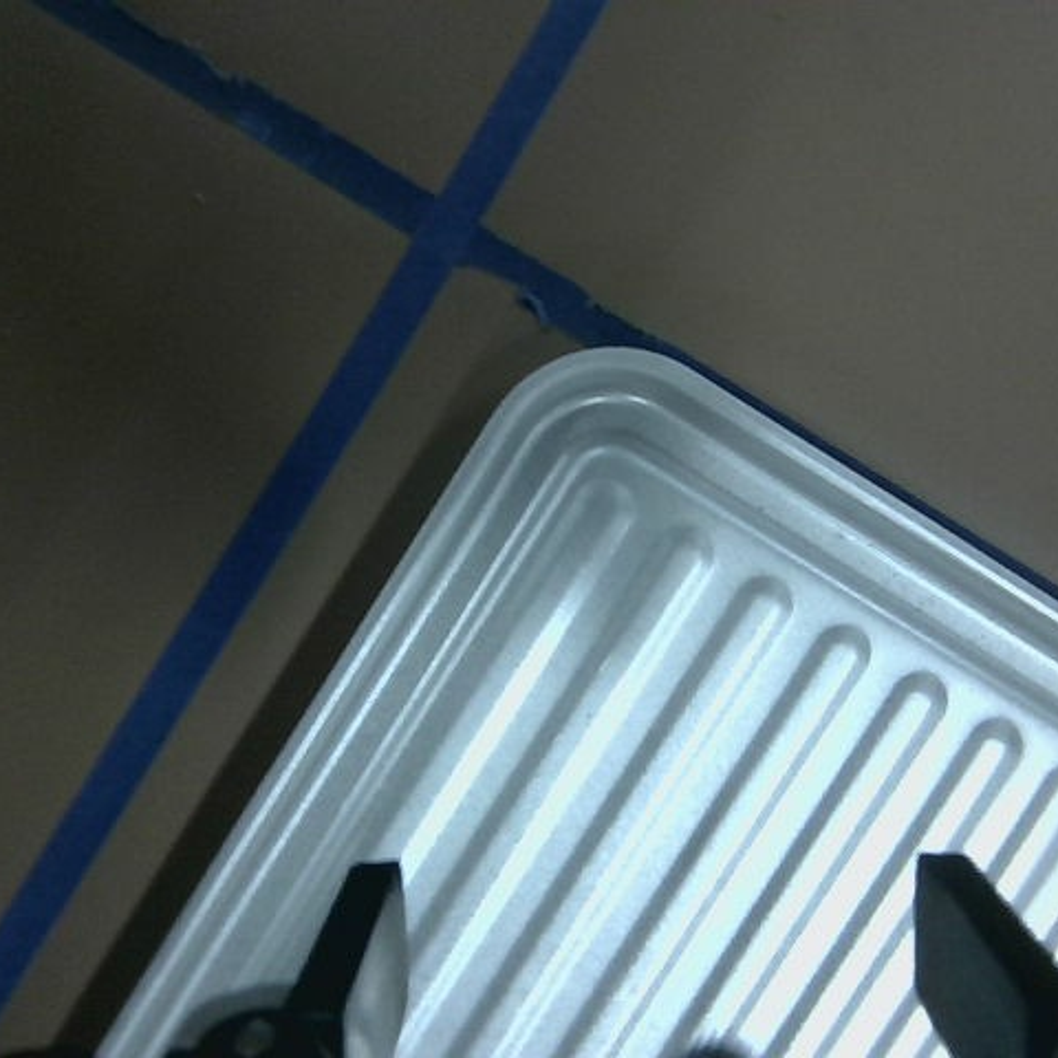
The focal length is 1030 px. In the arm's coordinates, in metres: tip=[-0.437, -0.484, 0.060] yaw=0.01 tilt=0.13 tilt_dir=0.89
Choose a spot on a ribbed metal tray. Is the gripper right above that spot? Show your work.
Ribbed metal tray: at (671, 688)
Spot straight below the gripper: (614, 798)
Error right in the picture ≈ 0.012 m
Error up in the picture ≈ 0.023 m
Picture right, in the arm's axes = (cos(yaw), sin(yaw)) = (cos(0.01), sin(0.01)) = (1.000, 0.010)
Picture up, in the arm's axes = (-sin(yaw), cos(yaw)) = (-0.010, 1.000)
Move = error right · picture right + error up · picture up = 0.012 · (1.000, 0.010) + 0.023 · (-0.010, 1.000) = (0.012, 0.023) m
Target = tip + move = (-0.437, -0.484) + (0.012, 0.023) = (-0.425, -0.461) m
Length of the move = √(0.012² + 0.023²) = 0.026 m
Lined up (within 0.02 m)? 0.026 ≥ 0.02, so no
